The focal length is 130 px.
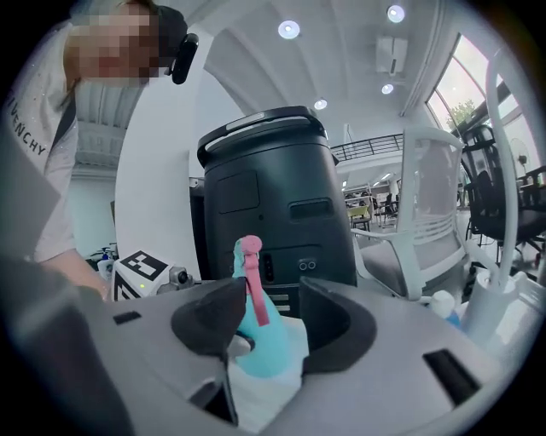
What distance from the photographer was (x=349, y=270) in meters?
0.35

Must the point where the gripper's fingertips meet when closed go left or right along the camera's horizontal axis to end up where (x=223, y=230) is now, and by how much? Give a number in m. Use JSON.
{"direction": "left", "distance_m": 0.156}

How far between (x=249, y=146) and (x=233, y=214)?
0.23 meters

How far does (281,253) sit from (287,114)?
1.339 ft

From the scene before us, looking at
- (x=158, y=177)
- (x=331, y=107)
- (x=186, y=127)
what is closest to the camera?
(x=158, y=177)

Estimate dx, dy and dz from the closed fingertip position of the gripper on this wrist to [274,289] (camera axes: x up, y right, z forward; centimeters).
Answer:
(-17.0, 1.3, 25.7)

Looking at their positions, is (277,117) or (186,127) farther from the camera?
(186,127)

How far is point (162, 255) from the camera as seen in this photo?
30.0 centimetres

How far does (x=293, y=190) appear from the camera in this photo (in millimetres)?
366

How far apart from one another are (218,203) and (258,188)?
15.3 centimetres

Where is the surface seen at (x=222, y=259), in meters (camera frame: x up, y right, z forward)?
(-0.151, -0.177, 0.425)

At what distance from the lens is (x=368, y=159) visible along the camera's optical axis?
4.21m

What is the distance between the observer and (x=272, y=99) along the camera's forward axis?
3724 millimetres

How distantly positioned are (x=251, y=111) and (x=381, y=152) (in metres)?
5.35

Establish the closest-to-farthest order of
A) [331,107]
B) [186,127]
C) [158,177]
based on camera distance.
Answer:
[158,177], [186,127], [331,107]

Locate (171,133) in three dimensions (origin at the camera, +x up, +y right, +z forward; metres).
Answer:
(0.301, -0.365, 0.343)

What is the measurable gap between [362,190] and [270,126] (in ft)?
18.88

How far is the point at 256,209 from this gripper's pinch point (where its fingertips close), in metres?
0.29

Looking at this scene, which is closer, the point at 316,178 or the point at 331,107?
the point at 316,178

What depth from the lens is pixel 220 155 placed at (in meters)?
0.43

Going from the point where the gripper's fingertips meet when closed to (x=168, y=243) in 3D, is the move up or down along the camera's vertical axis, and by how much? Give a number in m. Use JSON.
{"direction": "down", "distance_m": 0.030}

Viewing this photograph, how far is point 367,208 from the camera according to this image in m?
2.89

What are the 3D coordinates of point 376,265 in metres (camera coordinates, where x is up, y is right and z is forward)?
(-0.207, 0.443, 0.439)

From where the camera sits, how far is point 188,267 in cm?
36.8

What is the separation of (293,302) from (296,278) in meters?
0.08

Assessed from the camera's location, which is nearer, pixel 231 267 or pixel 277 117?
pixel 277 117

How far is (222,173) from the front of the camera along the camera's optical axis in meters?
0.42
